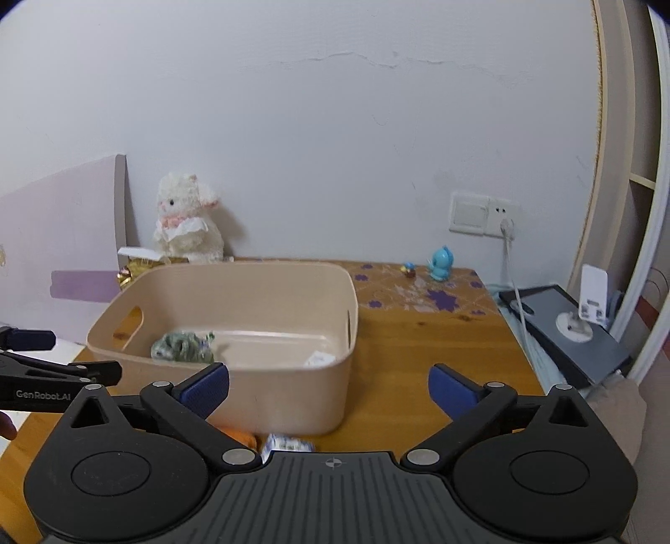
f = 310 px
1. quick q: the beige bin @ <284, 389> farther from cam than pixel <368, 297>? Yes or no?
no
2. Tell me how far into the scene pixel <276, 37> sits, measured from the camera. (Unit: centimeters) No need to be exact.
48 cm
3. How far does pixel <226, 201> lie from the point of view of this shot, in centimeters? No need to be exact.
68 cm
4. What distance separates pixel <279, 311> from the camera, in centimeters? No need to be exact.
46 cm
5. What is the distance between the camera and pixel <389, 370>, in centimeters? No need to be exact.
42 cm
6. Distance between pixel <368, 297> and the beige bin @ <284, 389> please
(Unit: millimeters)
354 mm
